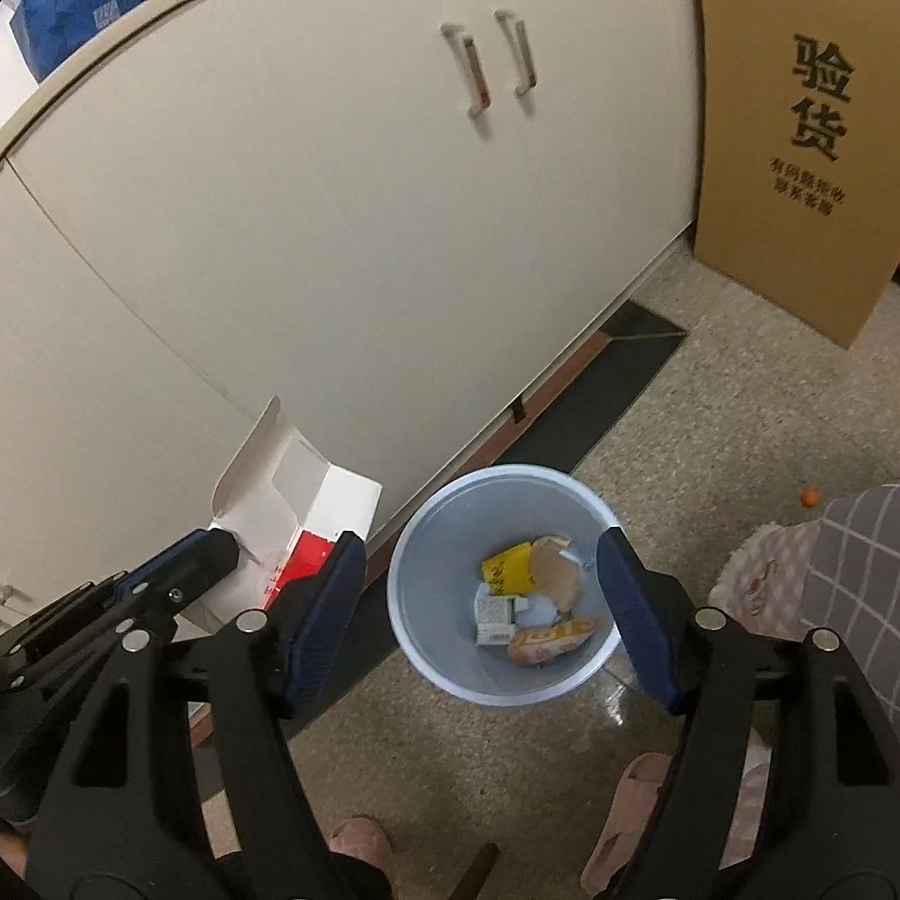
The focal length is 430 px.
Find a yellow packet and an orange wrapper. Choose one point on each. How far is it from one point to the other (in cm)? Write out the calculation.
Yellow packet: pixel (507, 568), depth ≈ 58.0 cm
Orange wrapper: pixel (549, 641), depth ≈ 51.7 cm
Difference in the image plane ≈ 10.3 cm
Depth difference = 58.0 − 51.7 = 6.3 cm
Total distance = √(difference in the image plane² + depth difference²) = √(10.3² + 6.3²) = 12.1 cm
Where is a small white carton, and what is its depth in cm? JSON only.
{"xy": [497, 613], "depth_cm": 56.2}
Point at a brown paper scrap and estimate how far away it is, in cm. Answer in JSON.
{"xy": [556, 572], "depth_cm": 56.3}
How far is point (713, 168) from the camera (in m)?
0.632
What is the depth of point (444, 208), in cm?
38.3
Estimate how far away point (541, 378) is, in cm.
73.0
